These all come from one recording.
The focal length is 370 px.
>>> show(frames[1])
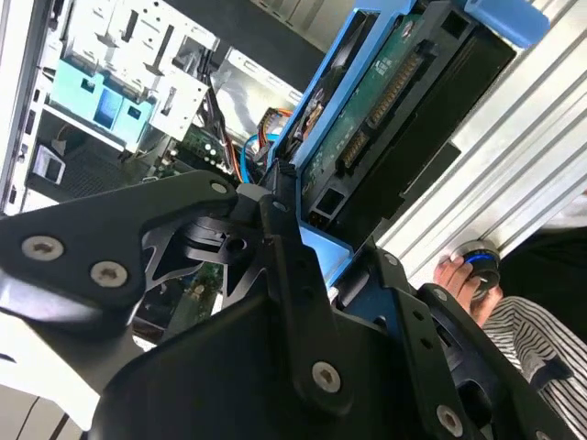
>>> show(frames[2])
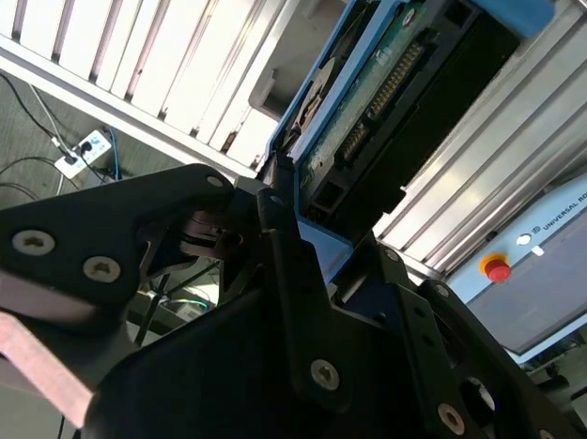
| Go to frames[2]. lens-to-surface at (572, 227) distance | 46.4 centimeters |
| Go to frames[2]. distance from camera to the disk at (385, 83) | 11.2 centimeters |
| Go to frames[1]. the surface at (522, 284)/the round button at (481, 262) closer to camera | the round button at (481, 262) |
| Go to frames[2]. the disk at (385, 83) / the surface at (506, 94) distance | 37.5 centimeters |
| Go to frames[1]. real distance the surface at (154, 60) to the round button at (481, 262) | 51.6 centimeters |
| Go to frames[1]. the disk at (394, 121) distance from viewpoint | 11.3 centimeters |
